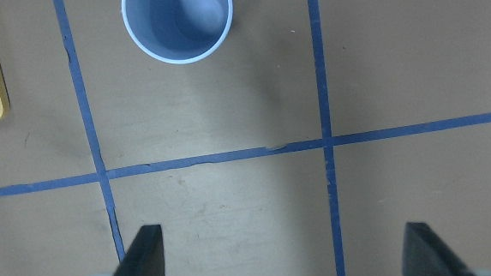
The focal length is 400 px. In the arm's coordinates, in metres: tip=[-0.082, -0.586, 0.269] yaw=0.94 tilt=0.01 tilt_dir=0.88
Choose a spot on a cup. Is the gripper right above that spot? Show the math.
Cup: pixel (176, 8)
Spot straight below the gripper: (267, 122)
Gap right in the picture ≈ -0.086 m
Gap up in the picture ≈ 0.112 m
Picture right, in the arm's axes = (cos(yaw), sin(yaw)) = (cos(0.94), sin(0.94)) = (0.590, 0.808)
Picture up, in the arm's axes = (-sin(yaw), cos(yaw)) = (-0.808, 0.590)
Move = gap right · picture right + gap up · picture up = -0.086 · (0.590, 0.808) + 0.112 · (-0.808, 0.590) = (-0.141, -0.003) m
New position = tip + move = (-0.082, -0.586) + (-0.141, -0.003) = (-0.223, -0.589) m
Distance to move = √((-0.141)² + (-0.003)²) = 0.141 m
Lined up (within 0.02 m)? 0.141 ≥ 0.02, so no
